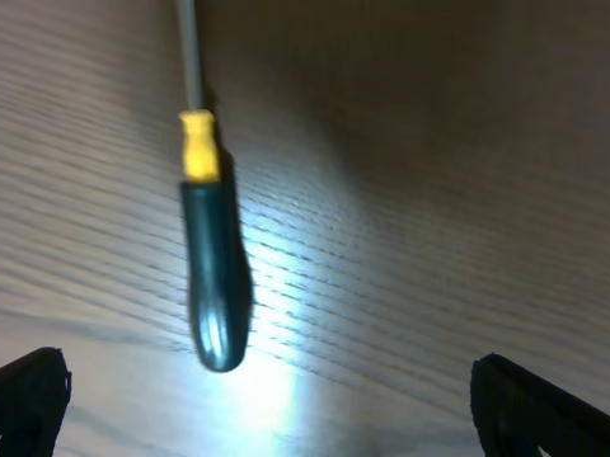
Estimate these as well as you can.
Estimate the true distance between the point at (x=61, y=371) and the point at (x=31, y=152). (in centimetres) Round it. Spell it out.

Ten centimetres.

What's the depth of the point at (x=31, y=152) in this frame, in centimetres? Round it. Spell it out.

Fifteen centimetres.

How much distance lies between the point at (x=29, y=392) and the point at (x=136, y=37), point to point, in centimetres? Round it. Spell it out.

Twelve centimetres.

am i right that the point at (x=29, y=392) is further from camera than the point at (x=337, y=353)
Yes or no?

No.

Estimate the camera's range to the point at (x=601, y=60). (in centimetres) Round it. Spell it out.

Fifteen centimetres.

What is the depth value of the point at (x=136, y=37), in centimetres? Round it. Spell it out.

Fourteen centimetres.

